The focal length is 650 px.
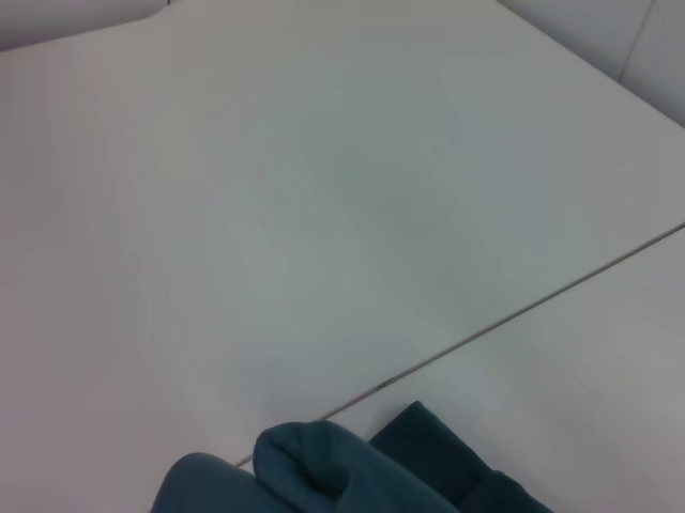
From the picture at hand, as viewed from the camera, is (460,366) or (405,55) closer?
(460,366)

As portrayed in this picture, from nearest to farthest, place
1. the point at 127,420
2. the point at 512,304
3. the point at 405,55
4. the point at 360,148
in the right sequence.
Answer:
the point at 127,420, the point at 512,304, the point at 360,148, the point at 405,55

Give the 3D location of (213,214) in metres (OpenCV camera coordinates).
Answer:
(-0.108, -0.041, 0.581)

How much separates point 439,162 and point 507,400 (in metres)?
0.264

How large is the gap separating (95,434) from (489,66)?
58.1cm

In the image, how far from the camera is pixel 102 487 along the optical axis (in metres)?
0.415

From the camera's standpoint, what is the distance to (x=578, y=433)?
0.455 meters

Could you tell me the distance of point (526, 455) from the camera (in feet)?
1.452

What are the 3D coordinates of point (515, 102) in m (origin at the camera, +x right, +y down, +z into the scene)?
(0.197, -0.174, 0.718)

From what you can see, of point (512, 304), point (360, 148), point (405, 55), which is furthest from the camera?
point (405, 55)

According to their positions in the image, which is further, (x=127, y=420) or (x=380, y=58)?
(x=380, y=58)

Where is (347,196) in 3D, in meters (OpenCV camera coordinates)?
(0.011, -0.060, 0.606)

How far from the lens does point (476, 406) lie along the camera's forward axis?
0.465m

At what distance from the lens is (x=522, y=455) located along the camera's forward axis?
0.442 metres

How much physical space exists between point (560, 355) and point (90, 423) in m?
0.342

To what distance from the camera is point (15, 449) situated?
42.9 centimetres

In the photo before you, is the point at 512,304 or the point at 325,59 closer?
the point at 512,304

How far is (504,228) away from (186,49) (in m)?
0.423

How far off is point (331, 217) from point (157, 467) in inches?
10.26

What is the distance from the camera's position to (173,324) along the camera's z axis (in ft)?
1.643

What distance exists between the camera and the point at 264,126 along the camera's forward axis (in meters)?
0.669

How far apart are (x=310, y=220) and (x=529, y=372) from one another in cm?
22.5

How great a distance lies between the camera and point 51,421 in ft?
1.455
